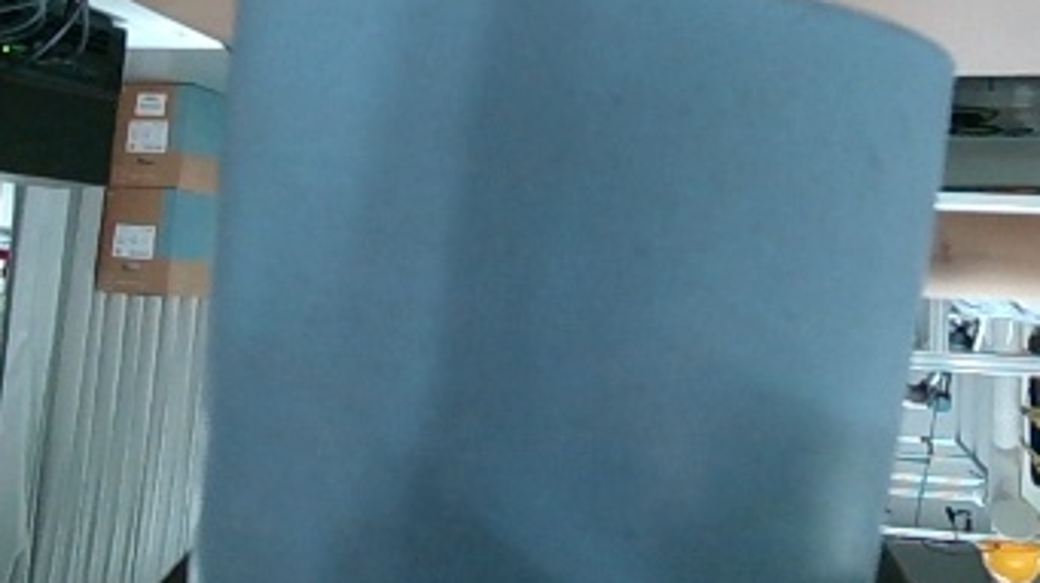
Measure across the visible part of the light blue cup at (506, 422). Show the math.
Real span ≈ 6.3 cm
Endpoints: (209, 398), (887, 454)
Span in pixels = √((887 - 209)² + (454 - 398)²) = 680 px
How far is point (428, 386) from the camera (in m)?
0.093
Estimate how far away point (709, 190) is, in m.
0.094
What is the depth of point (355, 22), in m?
0.096
